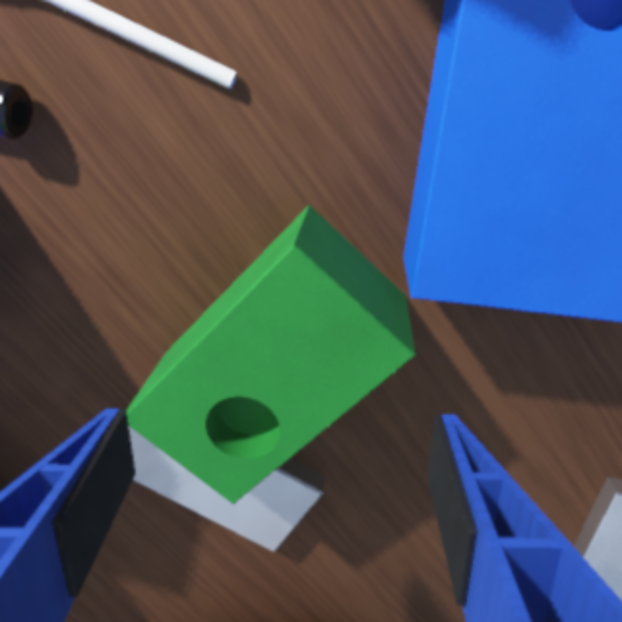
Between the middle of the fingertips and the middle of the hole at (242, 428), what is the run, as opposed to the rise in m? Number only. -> 0.025
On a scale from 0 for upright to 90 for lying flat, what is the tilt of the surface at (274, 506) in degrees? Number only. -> 90
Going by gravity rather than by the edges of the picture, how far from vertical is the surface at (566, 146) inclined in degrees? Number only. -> 90
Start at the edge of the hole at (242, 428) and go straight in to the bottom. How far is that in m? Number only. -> 0.011
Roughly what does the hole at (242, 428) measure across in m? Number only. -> 0.021
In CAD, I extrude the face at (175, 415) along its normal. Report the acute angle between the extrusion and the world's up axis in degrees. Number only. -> 0
